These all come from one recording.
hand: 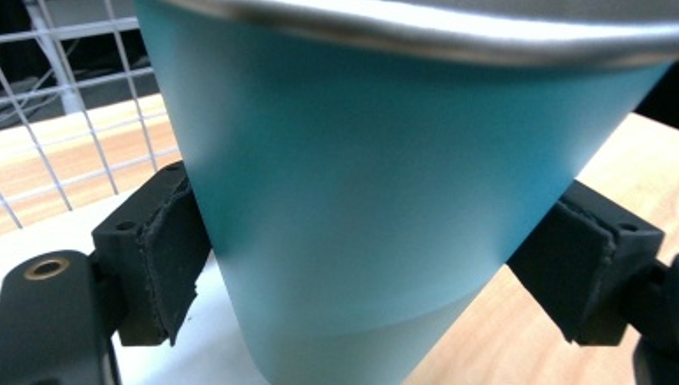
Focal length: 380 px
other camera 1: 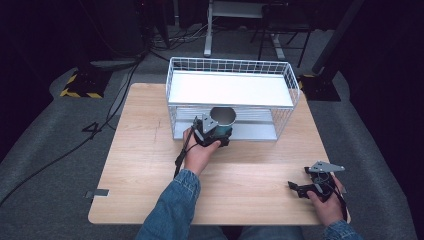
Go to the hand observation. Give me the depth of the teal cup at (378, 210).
5.1 cm.

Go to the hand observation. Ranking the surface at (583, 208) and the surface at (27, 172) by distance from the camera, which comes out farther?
The surface at (27, 172).

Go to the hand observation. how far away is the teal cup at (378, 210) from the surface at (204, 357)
15.0 cm.

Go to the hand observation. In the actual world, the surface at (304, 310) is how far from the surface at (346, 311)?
0.8 cm.

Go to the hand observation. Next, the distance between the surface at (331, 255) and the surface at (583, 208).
5.6 cm.

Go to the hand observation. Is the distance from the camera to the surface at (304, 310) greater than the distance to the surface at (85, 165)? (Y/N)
N.

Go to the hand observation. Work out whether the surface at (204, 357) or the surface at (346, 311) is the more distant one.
The surface at (204, 357).

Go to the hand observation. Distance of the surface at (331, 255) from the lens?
5.9 cm.

